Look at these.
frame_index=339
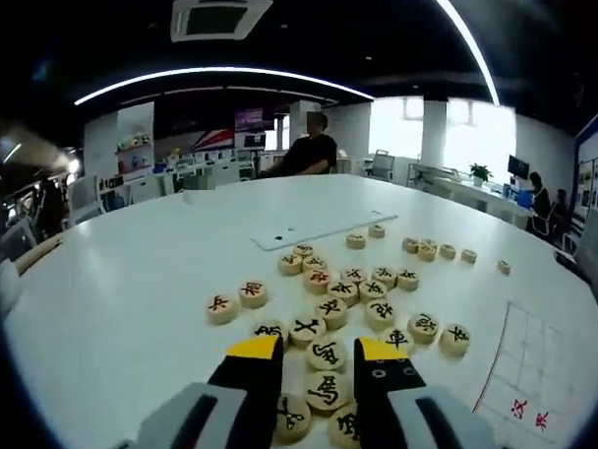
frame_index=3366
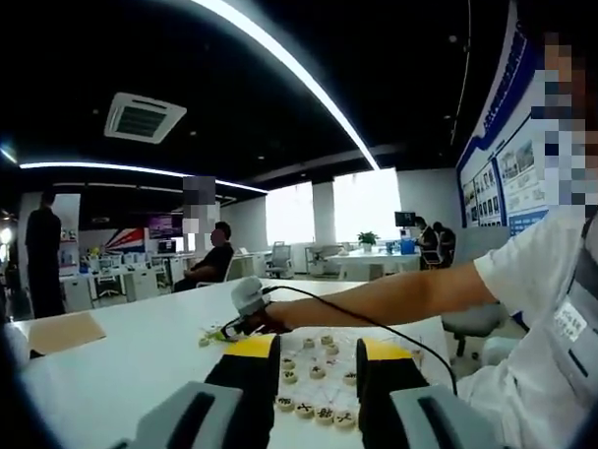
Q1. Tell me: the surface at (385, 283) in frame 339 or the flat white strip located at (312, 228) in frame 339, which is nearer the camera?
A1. The surface at (385, 283) in frame 339 is the nearer one.

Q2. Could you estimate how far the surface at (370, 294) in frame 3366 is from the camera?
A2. It's roughly 35.2 cm from the lens.

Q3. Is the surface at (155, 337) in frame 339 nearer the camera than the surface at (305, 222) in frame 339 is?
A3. yep

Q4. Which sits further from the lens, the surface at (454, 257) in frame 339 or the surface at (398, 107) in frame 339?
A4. The surface at (398, 107) in frame 339 is the farther one.

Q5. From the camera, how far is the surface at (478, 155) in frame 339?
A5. 289.3 cm from the camera.

